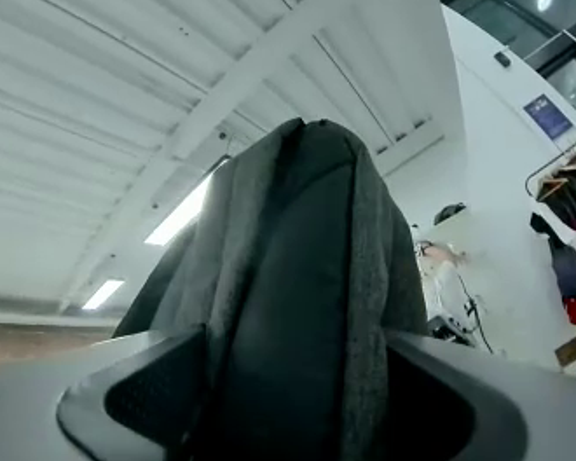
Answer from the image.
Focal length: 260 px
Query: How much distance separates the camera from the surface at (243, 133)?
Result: About 6 feet.
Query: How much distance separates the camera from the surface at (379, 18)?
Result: About 4 feet.
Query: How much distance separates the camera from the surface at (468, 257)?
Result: About 7 feet.
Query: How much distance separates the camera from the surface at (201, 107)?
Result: About 5 feet.
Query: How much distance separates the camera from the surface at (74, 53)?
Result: About 3 feet.
